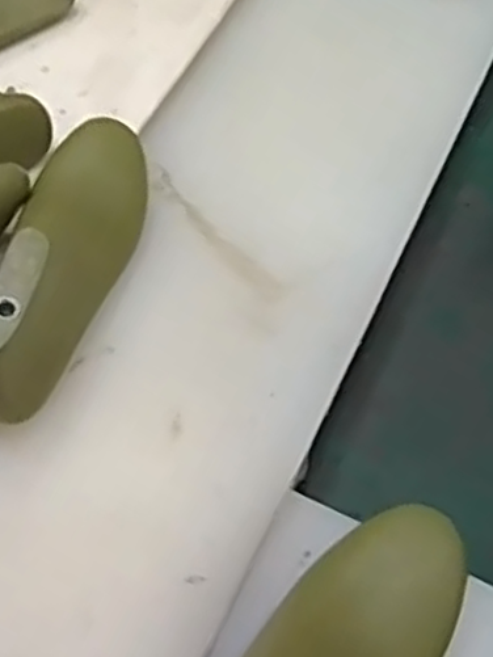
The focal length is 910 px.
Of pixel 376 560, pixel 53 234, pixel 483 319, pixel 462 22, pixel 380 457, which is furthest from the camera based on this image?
pixel 462 22

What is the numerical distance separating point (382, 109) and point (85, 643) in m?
0.508

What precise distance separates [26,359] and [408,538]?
255 mm

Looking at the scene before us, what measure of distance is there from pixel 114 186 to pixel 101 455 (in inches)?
7.55

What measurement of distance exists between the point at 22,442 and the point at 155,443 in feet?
0.275

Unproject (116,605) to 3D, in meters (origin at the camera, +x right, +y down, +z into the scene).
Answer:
(-0.075, 0.160, 0.525)

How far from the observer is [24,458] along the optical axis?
566 millimetres

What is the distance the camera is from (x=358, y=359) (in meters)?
0.703

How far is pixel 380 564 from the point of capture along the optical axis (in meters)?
0.509

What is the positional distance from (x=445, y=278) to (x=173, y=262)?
22.9 centimetres

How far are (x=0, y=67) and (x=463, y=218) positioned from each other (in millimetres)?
418

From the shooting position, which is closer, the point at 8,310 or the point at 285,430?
the point at 8,310

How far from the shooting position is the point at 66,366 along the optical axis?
603 mm

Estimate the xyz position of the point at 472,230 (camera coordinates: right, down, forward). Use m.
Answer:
(0.190, -0.083, 0.786)

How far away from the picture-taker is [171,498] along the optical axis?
562mm

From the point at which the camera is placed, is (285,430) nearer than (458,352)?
Yes

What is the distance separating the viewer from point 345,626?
19.23 inches

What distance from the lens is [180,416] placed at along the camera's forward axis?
59.5 cm

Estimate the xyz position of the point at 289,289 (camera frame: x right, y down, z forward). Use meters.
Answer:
(0.031, -0.029, 0.672)

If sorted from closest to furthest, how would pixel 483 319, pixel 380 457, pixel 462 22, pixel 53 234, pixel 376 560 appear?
pixel 376 560 → pixel 53 234 → pixel 380 457 → pixel 483 319 → pixel 462 22

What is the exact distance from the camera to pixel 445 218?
79.0 centimetres

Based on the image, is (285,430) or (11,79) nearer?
(285,430)

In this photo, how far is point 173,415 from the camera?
0.596 m
